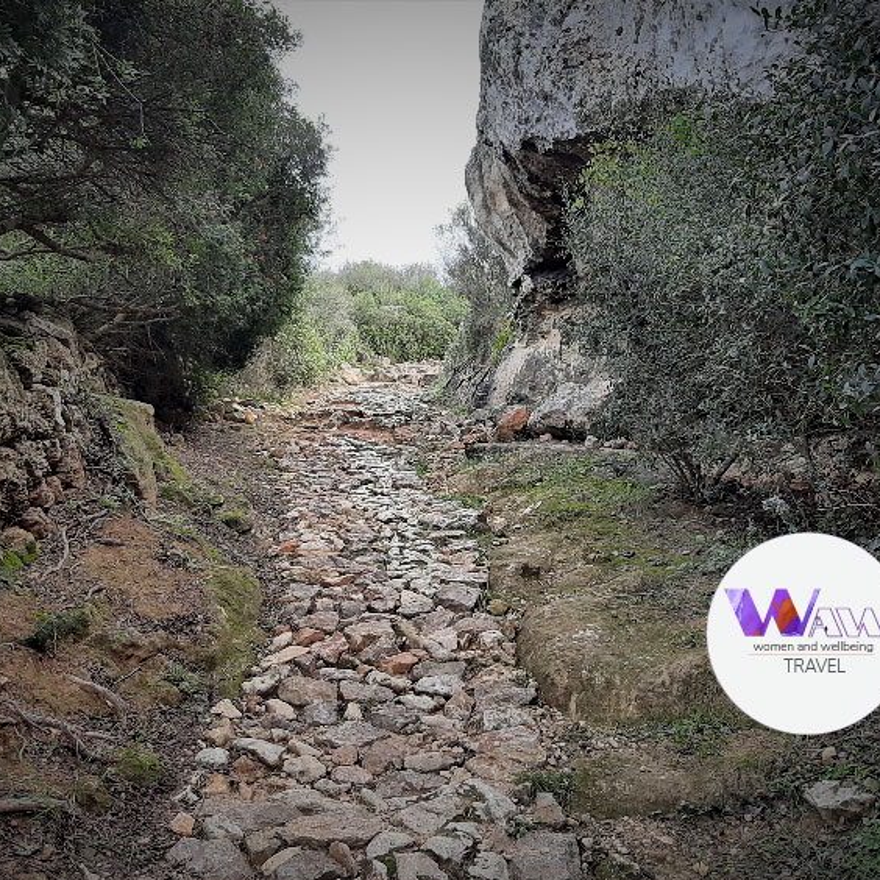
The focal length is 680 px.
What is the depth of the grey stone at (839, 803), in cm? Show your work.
Edge pixels: (802, 791), (874, 805)
Actual size ~ 32.2 cm
Size in the image = sqrt((874 - 802)**2 + (805 - 791)**2) = 73 px
Depth = focal length * actual size / size in the image = 680 * 32.2 / 73 = 299.9 cm
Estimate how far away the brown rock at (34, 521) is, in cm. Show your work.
Edge pixels: (23, 511), (50, 535)
Actual size ~ 29.8 cm
Size in the image = sqrt((50 - 23)**2 + (535 - 511)**2) = 36 px
Depth = focal length * actual size / size in the image = 680 * 29.8 / 36 = 562.9 cm
